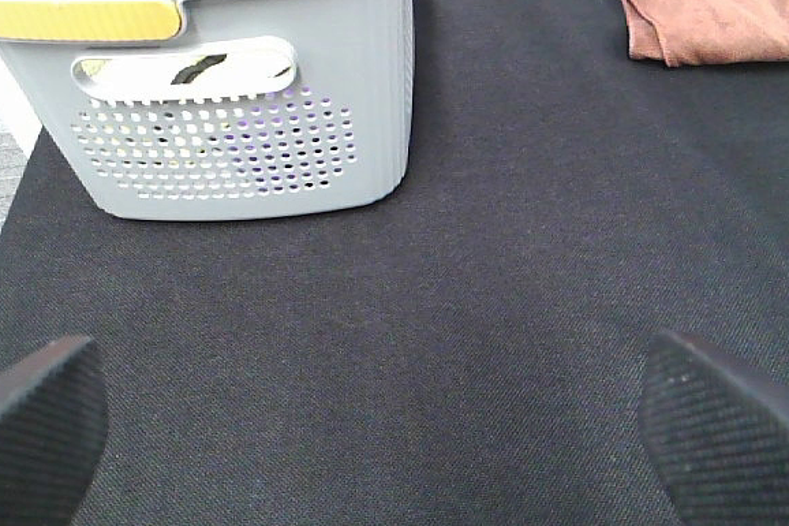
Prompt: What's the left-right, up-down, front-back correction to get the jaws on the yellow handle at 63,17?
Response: 134 mm left / 43 mm up / 211 mm forward

